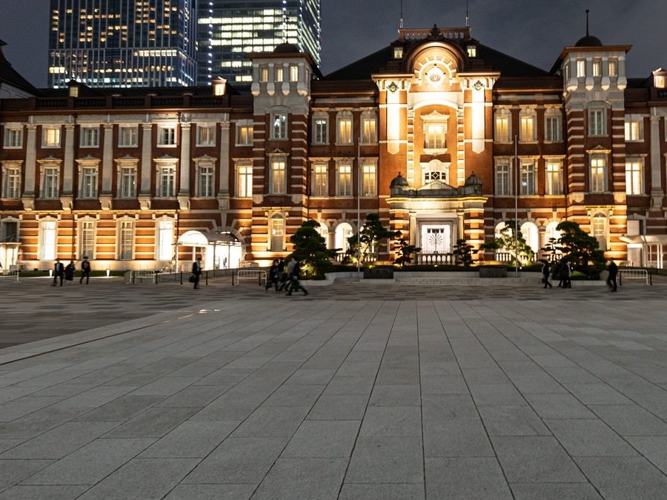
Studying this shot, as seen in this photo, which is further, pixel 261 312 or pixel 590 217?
pixel 590 217

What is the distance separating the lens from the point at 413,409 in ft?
20.6

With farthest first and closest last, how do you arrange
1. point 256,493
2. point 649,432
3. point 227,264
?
point 227,264
point 649,432
point 256,493

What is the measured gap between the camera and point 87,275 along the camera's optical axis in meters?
38.0

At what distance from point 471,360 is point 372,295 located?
53.0 ft

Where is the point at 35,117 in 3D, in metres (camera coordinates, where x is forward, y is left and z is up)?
(49.74, 24.41, 11.16)

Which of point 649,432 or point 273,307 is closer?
point 649,432

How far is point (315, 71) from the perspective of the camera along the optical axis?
4980cm

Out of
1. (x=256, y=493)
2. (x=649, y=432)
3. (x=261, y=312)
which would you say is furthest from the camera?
(x=261, y=312)

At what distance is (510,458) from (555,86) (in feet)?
139

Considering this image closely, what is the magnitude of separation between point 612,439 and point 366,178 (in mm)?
39858

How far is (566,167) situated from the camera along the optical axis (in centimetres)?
4052

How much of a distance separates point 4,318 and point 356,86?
108ft

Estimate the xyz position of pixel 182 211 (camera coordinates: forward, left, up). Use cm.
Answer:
(4767, 1213, 324)

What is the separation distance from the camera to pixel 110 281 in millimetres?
40134

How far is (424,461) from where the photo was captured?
15.3ft

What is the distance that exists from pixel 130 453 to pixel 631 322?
12.7 metres

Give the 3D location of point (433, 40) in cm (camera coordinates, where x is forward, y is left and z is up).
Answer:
(4173, -785, 1633)

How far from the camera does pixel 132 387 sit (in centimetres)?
790

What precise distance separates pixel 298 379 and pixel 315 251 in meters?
26.2

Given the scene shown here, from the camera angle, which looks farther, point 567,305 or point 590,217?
point 590,217

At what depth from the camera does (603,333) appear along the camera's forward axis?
11.7 m

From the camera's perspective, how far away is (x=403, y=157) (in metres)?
42.4
